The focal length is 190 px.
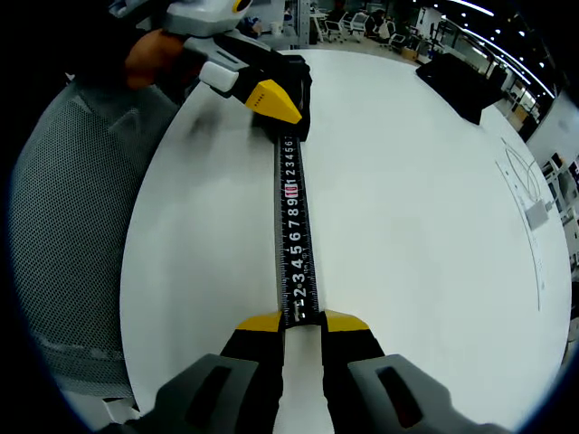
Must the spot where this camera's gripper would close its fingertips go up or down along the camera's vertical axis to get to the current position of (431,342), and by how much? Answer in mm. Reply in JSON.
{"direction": "down", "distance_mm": 38}

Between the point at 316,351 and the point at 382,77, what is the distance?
46.9 cm

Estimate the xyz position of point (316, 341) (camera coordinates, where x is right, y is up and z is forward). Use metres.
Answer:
(0.013, -0.083, 0.115)

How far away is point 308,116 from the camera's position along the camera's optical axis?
0.17 meters

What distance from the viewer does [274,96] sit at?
136 millimetres

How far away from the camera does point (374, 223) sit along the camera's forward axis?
15.2cm

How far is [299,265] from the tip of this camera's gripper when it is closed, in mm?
32

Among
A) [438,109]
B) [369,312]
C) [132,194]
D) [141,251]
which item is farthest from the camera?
[438,109]

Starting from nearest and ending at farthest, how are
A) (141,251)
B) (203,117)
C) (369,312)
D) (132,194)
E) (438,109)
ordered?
(369,312)
(141,251)
(132,194)
(203,117)
(438,109)

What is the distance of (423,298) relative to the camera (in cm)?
12.3

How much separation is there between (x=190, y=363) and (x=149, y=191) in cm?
18.7

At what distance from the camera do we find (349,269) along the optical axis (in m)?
0.14

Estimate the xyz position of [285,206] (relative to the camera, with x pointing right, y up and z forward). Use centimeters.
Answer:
(-0.9, 1.2, 14.8)

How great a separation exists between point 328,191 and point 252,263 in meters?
0.09

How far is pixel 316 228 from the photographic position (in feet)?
0.50

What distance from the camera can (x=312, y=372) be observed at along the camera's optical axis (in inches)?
4.13

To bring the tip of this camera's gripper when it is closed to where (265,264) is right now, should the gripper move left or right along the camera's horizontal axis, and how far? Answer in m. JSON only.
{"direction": "left", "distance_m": 0.028}

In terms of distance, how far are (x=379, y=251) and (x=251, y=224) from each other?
0.348ft

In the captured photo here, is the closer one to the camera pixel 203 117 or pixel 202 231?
pixel 202 231

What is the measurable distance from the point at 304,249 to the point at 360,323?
65 millimetres

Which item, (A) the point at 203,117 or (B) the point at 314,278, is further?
(A) the point at 203,117

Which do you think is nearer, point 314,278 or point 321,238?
point 314,278

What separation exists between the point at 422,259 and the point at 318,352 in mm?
113

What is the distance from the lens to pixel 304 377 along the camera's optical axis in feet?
0.34

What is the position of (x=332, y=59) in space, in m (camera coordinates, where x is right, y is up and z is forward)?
(0.085, 0.393, 0.333)

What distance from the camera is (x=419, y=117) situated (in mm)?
226

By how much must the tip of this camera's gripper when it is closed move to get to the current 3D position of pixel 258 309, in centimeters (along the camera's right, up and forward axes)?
(-3.2, -0.1, 0.0)
